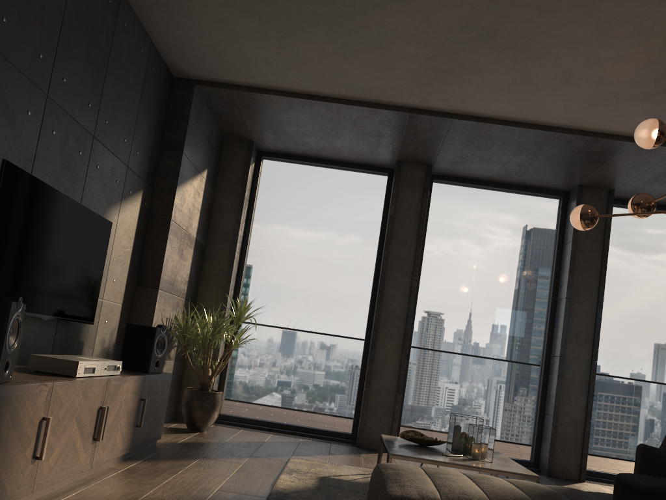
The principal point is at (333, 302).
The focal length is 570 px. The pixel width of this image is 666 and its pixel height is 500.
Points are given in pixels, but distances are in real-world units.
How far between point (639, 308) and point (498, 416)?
1.91 meters

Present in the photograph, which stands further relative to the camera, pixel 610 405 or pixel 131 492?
pixel 610 405

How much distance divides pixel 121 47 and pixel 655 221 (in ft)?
18.2

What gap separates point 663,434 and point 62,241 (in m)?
5.96

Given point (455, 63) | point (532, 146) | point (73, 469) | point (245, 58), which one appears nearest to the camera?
point (73, 469)

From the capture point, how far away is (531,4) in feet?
11.1

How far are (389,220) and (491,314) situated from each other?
4.90ft

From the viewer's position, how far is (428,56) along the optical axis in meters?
4.08

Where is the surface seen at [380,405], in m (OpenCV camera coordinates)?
(0.48, 1.05, 5.85)

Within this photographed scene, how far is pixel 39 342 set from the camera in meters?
3.44

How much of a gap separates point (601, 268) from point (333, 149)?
9.98 feet

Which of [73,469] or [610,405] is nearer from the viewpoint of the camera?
[73,469]

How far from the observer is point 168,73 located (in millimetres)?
4860

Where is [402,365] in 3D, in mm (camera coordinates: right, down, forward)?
(713, 640, 5856)

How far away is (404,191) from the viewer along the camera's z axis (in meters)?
6.07

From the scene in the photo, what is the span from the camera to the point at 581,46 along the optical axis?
3704mm

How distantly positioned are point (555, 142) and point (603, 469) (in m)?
3.39

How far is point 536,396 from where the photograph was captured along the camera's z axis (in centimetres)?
609

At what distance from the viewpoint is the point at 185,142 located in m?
4.93

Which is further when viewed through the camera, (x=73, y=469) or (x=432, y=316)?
(x=432, y=316)

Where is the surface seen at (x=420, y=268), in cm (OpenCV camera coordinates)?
(95, -37, 621)

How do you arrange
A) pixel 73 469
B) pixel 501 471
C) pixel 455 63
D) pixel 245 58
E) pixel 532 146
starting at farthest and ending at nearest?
pixel 532 146 > pixel 245 58 > pixel 455 63 > pixel 501 471 > pixel 73 469

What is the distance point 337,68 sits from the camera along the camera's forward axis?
14.5 ft
